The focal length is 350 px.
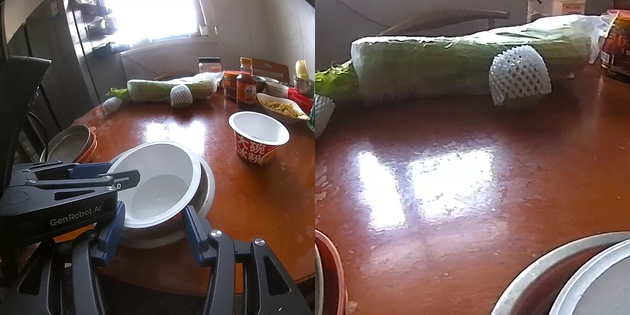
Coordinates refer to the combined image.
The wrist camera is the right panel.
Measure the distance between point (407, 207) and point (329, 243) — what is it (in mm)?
90

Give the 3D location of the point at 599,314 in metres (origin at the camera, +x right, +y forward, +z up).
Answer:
(0.048, 0.117, -0.060)

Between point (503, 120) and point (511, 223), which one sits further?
point (503, 120)

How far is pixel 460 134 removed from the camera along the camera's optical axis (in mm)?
348

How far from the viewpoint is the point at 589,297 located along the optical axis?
0.11 m

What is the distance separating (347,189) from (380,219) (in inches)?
2.43

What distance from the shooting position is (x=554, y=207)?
0.24 m

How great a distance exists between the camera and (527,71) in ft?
1.12

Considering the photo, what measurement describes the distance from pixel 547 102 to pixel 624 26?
160mm

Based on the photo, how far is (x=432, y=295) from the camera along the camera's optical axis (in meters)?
0.19

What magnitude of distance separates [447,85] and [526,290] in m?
0.32

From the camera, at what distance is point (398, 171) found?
308 millimetres

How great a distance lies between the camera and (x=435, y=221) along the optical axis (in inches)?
9.71

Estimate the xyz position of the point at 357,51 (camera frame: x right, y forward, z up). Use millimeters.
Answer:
(-144, 395, 133)

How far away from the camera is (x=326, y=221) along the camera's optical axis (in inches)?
10.55

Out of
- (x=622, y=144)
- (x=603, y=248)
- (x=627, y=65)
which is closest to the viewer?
(x=603, y=248)

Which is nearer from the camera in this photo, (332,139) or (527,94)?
(527,94)

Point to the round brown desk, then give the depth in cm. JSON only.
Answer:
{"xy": [451, 211], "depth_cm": 25.3}
